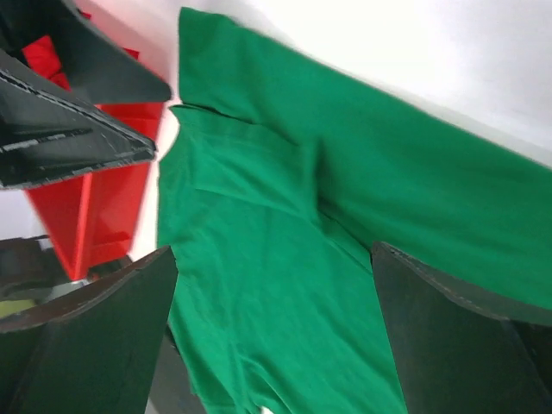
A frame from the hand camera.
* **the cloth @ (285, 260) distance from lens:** 29.8 centimeters.
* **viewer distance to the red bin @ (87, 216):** 38.9 centimeters.
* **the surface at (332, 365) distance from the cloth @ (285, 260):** 9.7 centimeters.
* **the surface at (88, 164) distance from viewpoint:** 19.3 centimeters.
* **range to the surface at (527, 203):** 18.4 centimeters.
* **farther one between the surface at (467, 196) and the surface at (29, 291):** The surface at (29, 291).
